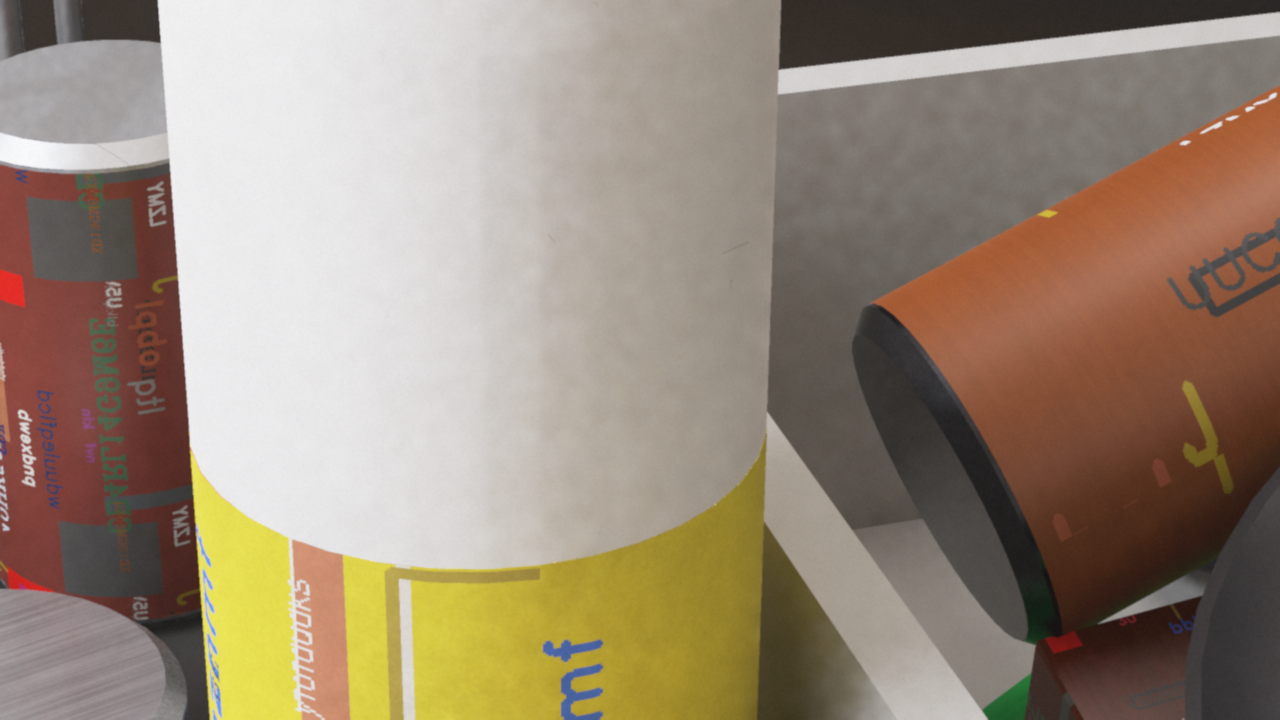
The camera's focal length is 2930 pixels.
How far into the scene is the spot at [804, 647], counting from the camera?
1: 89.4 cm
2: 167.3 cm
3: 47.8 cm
3
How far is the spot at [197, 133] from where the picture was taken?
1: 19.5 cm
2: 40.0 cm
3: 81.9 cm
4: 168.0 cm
2
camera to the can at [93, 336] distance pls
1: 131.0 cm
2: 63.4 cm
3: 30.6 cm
2
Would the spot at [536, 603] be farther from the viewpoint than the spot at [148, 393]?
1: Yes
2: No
2
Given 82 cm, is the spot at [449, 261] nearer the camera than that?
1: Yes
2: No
1
